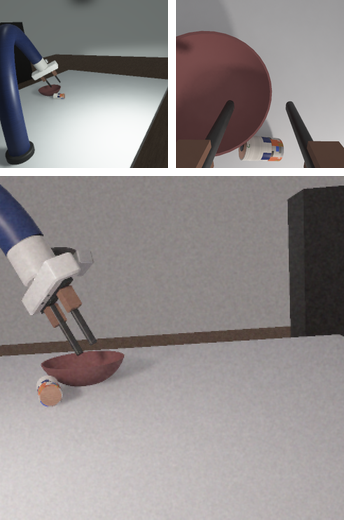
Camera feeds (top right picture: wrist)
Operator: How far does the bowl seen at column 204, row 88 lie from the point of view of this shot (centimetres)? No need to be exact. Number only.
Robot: 17
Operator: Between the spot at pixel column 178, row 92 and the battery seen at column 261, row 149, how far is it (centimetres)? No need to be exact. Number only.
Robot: 13
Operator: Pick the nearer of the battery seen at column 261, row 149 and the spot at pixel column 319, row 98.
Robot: battery seen at column 261, row 149
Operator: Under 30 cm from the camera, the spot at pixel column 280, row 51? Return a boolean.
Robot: true
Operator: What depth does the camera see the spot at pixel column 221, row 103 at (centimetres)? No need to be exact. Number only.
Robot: 18
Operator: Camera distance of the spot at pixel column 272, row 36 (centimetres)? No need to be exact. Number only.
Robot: 21
